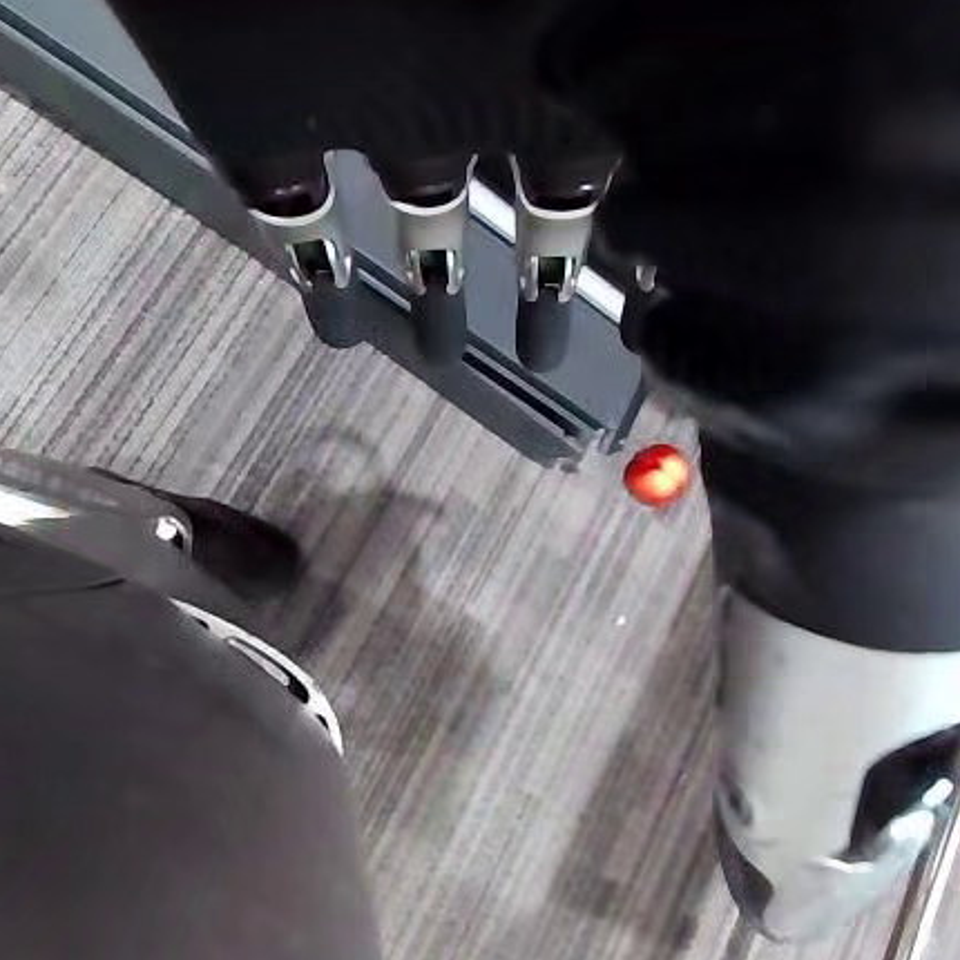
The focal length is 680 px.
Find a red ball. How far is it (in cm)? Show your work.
Location: (659, 474)
Opposite edges: (632, 492), (684, 457)
Size in pixels = √((684 - 632)² + (492 - 457)²) = 63 px
Actual size ≈ 5.8 cm
Distance = focal length × actual size / size in pixels = 680 × 5.8 / 63 = 62.6 cm
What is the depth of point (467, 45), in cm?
6.6
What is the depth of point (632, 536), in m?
0.67
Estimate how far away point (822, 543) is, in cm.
8.0
